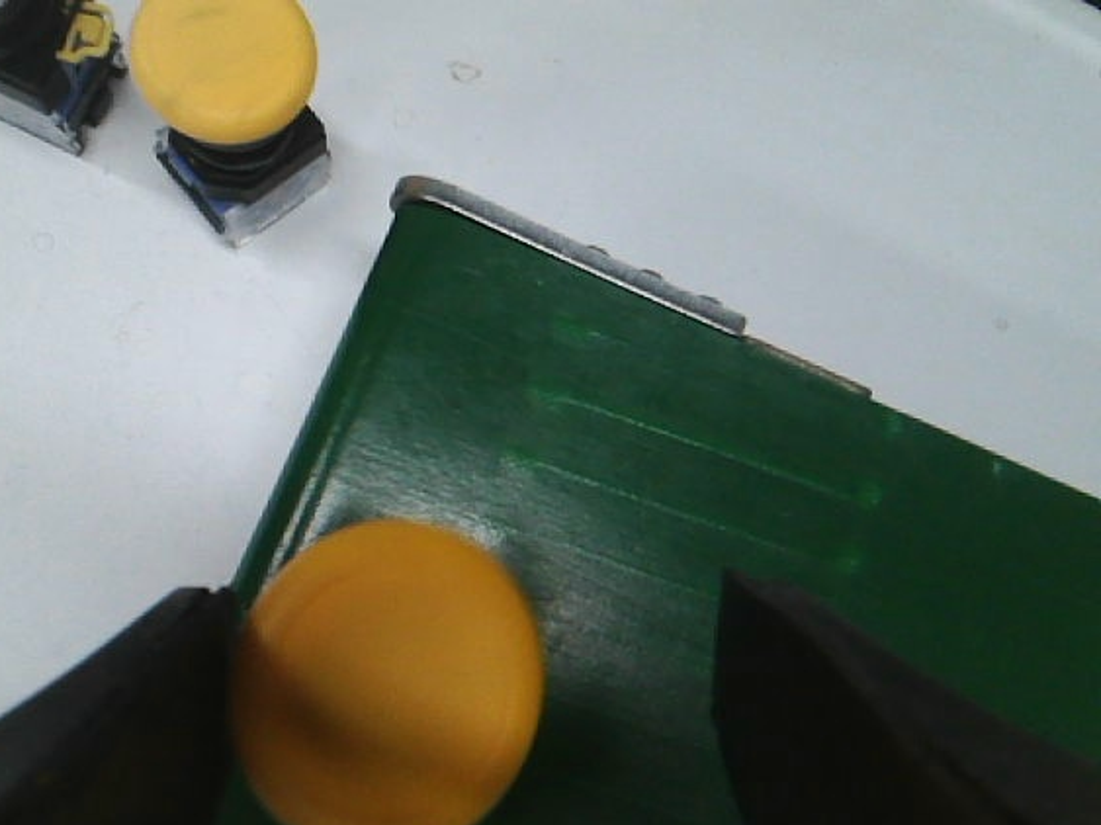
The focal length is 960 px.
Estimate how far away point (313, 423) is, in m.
0.20
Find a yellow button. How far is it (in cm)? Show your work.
Position in the image: (225, 69)
Edge pixels: (133, 72), (315, 72)
Apparent span = 315 − 133 = 182 px
True span ≈ 3.7 cm
Depth = focal length × true span / apparent span = 960 × 3.7 / 182 = 19.5 cm
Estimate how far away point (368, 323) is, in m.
0.20
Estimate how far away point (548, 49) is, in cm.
29.0
